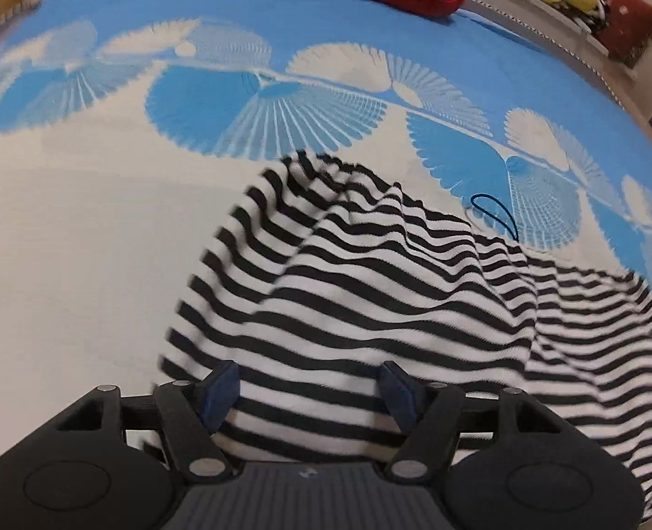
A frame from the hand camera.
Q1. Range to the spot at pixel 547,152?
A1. Around 417 millimeters.

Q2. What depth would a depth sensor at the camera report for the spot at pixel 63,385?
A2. Around 171 millimeters.

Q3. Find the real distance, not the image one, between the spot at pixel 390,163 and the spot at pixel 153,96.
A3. Around 269 millimeters.

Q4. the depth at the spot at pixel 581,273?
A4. Around 272 millimeters.

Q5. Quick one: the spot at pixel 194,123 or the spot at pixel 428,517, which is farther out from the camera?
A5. The spot at pixel 194,123.

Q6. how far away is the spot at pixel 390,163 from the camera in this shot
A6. Around 323 millimeters.

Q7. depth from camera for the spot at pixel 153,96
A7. Around 316 millimeters.

